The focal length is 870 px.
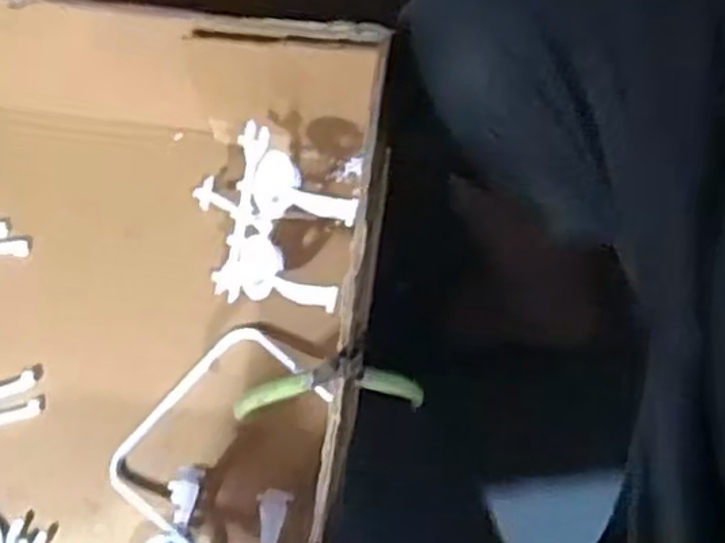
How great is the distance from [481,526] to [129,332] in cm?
42.1

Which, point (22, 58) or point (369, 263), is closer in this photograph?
point (369, 263)

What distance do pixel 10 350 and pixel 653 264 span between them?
411 millimetres

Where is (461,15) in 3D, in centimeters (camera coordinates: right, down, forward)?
(5.6, -14.5, 50.0)

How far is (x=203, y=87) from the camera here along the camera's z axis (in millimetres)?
576

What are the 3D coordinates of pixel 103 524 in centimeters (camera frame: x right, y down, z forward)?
(-16.5, 16.1, 54.2)

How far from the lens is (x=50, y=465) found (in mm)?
553

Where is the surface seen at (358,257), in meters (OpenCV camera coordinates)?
(-0.002, -0.007, 0.458)

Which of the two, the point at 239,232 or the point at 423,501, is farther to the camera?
the point at 423,501

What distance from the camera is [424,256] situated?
857 millimetres

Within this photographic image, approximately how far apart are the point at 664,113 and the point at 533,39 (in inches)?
3.29

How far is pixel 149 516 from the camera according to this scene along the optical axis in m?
0.53

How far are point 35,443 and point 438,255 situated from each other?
434 mm

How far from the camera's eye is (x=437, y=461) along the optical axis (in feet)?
2.79

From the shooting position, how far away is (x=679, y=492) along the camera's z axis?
41.9 cm

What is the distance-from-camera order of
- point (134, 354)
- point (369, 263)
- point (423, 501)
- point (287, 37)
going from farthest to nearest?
point (423, 501) > point (134, 354) > point (287, 37) > point (369, 263)

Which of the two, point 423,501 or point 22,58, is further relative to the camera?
point 423,501

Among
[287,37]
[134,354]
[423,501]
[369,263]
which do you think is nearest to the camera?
[369,263]

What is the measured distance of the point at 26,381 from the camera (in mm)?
567

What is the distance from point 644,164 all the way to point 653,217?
0.03m

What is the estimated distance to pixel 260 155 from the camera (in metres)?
0.56

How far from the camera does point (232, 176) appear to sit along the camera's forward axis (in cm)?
63.2
